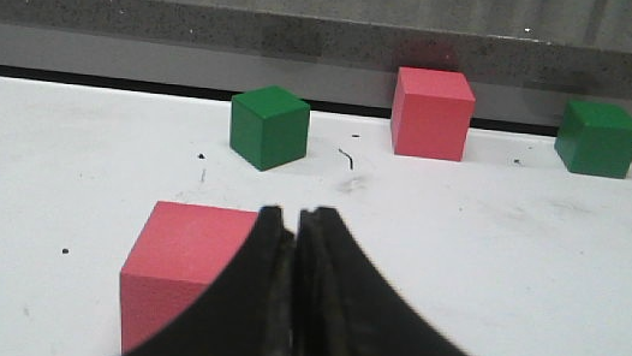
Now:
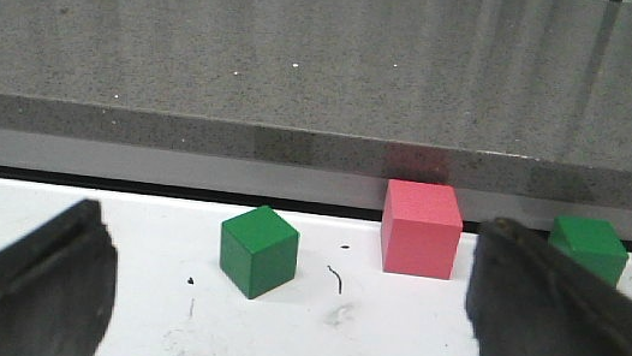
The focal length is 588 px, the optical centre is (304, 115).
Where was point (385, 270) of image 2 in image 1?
[395, 152]
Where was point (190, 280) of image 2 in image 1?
[200, 156]
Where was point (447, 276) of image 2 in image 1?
[458, 157]
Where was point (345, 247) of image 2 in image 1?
[355, 136]
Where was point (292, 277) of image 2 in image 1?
[303, 155]
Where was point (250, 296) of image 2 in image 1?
[261, 168]
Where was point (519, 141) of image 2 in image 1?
[530, 30]
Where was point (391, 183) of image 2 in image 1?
[401, 70]
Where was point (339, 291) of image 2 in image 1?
[350, 168]
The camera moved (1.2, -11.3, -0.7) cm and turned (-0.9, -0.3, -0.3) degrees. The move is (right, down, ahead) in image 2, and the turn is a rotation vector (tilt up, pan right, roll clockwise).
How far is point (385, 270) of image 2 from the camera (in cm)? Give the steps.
Match in image 1: (395, 152)
Lens distortion: small
With the camera's turn undone = (395, 152) rotated by (0.9, 0.3, 0.3) degrees = (398, 143)
Disparity in y = 143 − 270 = -127 px
Pixels from centre = 143 − 115 = 28 px
Depth = (focal length × move down − pixels from centre × move ahead) / disparity = (588 × (-11.3) − 28 × (-0.7)) / (-127) = (-6644.4 − (-19.6)) / (-127) = -6624.8 / (-127) = 52.2 cm
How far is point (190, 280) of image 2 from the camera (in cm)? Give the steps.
Match in image 1: (200, 156)
Lens distortion: small
With the camera's turn undone = (200, 156) rotated by (0.9, 0.3, 0.3) degrees = (203, 146)
Disparity in y = 146 − 280 = -134 px
Pixels from centre = 146 − 115 = 31 px
Depth = (focal length × move down − pixels from centre × move ahead) / disparity = (588 × (-11.3) − 31 × (-0.7)) / (-134) = (-6644.4 − (-21.7)) / (-134) = -6622.7 / (-134) = 49.4 cm
